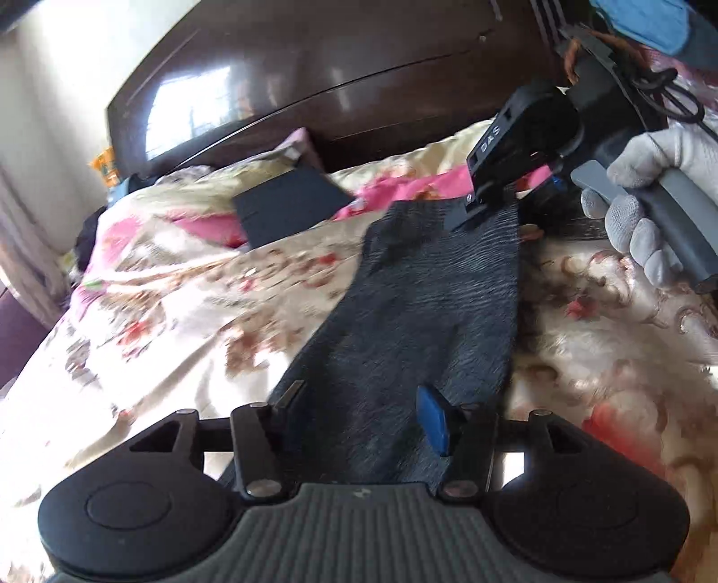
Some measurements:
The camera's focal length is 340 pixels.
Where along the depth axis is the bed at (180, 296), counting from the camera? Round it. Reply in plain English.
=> Approximately 0.43 m.
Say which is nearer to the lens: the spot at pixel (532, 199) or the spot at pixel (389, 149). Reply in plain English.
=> The spot at pixel (532, 199) is nearer the lens.
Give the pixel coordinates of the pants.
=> (418, 305)
